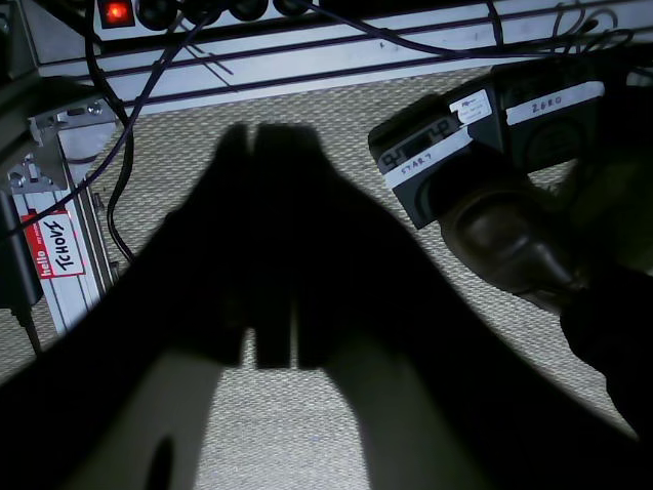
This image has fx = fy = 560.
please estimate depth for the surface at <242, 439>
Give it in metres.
0.824 metres.
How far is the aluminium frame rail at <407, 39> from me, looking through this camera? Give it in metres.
0.510 metres.
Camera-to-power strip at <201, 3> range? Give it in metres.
0.490 metres.
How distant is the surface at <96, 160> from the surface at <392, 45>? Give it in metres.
0.305 metres.
